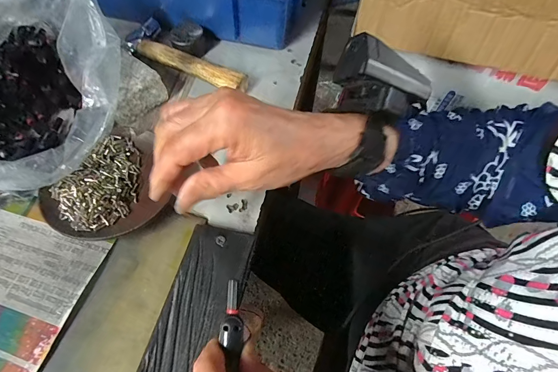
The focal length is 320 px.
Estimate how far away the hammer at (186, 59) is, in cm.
34.5
